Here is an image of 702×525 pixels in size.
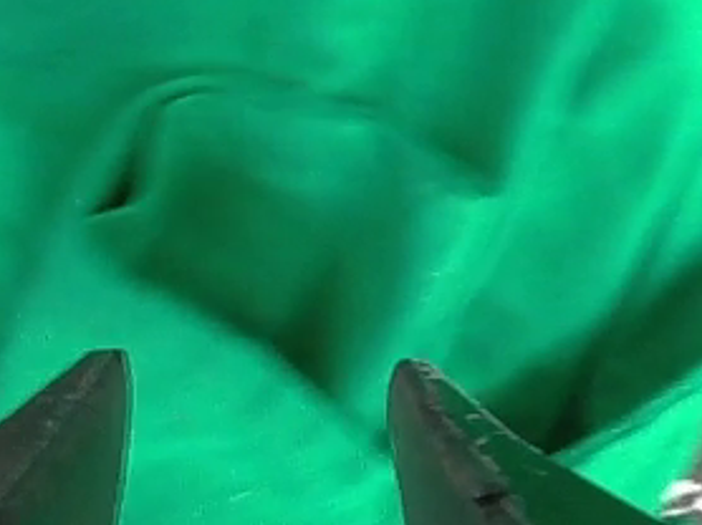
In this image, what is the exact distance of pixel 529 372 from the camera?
0.23m

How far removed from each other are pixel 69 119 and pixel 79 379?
7.0 centimetres

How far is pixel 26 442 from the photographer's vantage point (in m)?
0.10

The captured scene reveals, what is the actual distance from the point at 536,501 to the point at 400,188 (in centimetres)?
10.0

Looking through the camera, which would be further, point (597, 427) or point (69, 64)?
point (597, 427)

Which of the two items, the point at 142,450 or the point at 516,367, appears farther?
the point at 516,367

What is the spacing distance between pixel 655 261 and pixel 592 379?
0.099ft

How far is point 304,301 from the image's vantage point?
0.20 meters

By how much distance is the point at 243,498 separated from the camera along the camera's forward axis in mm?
212

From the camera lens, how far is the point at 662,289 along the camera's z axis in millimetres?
225

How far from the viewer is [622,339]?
0.23 metres

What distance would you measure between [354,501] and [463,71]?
95 millimetres

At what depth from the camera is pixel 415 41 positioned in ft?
0.56

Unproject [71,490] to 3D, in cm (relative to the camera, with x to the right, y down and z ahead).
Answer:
(-3.1, 2.5, 10.6)

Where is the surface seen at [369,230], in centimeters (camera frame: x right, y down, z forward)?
(0.3, -0.6, 19.1)

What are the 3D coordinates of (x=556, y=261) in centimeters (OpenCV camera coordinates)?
(4.4, 0.0, 21.5)

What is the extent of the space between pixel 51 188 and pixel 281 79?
0.05 metres

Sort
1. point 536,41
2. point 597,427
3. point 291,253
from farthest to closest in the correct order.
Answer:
point 597,427 → point 291,253 → point 536,41

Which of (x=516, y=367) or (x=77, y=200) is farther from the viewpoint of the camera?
(x=516, y=367)

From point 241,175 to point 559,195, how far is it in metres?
0.07

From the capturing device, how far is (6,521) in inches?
3.23

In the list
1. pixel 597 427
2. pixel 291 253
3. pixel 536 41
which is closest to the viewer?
pixel 536 41

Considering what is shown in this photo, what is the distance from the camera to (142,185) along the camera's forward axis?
0.18 meters
